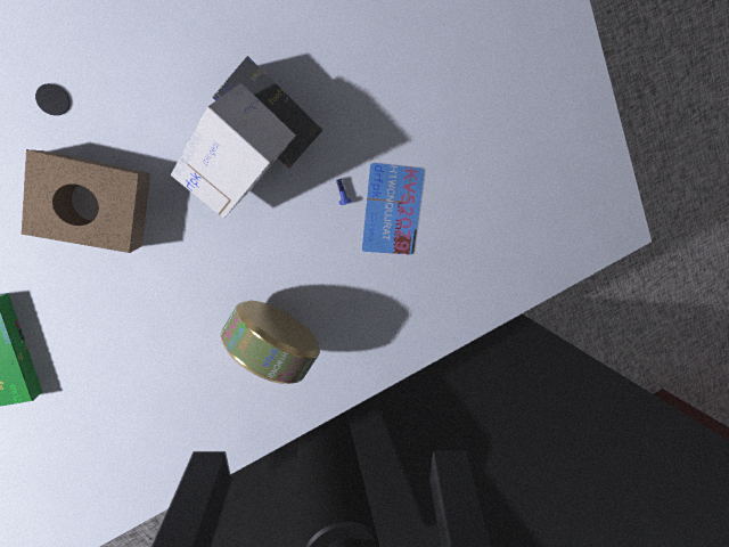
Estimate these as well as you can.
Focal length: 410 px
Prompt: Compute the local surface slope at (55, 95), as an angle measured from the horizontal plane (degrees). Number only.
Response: 0

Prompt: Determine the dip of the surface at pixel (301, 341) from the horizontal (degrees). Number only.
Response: 90

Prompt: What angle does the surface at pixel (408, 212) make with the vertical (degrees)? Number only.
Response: 90

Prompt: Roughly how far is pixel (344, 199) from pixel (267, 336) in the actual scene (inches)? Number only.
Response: 5.7

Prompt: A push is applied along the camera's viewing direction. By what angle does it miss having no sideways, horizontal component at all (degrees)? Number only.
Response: 18

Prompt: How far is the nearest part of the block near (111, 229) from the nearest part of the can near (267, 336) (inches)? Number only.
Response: 3.8

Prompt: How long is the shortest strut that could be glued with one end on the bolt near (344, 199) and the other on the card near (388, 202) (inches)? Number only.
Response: 0.6

